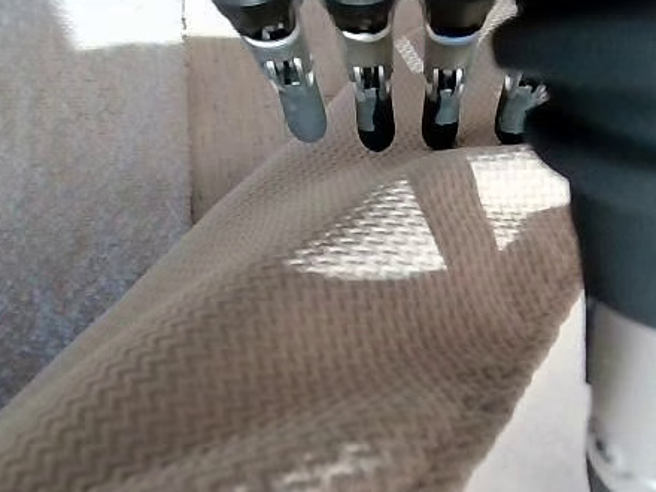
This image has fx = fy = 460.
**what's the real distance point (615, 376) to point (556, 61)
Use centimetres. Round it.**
Just about 6 cm.

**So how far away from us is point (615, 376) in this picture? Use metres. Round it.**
The depth is 0.08 m.

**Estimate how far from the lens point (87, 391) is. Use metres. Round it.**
It's 0.10 m away.

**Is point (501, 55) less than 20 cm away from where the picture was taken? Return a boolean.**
true

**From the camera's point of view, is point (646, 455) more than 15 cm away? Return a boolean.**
false

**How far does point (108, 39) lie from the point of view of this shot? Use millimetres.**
About 280 mm from the camera.

